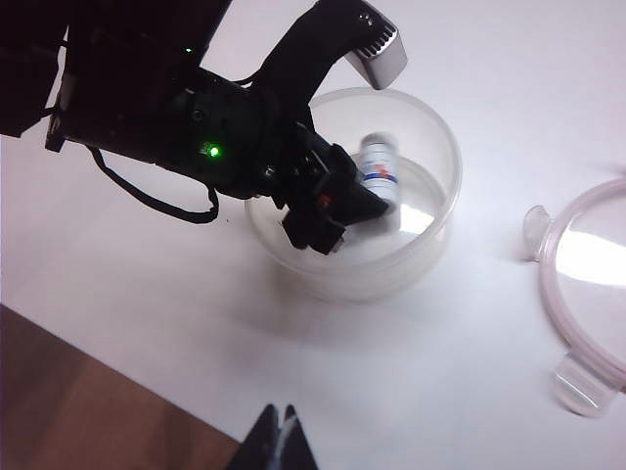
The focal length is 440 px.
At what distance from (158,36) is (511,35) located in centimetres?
35.9

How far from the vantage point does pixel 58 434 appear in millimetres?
1182

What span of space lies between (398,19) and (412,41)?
3.9 centimetres

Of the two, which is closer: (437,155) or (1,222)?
(437,155)

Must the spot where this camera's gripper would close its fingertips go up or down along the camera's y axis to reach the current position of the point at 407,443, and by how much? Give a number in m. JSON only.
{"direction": "down", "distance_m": 0.099}

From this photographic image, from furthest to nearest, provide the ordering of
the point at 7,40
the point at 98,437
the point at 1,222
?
the point at 98,437
the point at 1,222
the point at 7,40

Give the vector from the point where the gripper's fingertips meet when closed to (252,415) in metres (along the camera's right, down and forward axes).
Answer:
(-0.039, 0.096, 0.230)

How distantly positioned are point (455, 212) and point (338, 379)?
0.158 metres

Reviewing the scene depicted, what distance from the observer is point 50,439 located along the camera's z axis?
118.0 cm

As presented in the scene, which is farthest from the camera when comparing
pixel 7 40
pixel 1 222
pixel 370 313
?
pixel 1 222

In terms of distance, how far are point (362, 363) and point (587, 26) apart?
0.359 metres

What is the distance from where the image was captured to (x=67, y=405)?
1.212 metres

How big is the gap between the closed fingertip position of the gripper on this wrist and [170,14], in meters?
0.154

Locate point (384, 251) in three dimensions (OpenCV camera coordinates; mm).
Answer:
(53, 14, 356)

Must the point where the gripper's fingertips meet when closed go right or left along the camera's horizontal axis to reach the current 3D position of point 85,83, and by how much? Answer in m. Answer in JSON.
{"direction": "left", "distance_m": 0.088}

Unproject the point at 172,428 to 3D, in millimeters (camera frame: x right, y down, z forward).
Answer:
(-363, 483, 1111)

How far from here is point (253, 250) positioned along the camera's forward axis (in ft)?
1.278

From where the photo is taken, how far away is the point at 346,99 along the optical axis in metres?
0.348

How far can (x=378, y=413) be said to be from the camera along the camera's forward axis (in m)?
0.304

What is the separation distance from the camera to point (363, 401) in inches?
12.21

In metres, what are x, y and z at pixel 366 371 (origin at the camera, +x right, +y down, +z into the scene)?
(0.034, 0.099, 0.319)

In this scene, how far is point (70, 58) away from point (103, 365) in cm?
28.6

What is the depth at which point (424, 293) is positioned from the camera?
0.333m

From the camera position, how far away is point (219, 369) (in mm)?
349

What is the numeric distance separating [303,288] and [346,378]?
79 mm
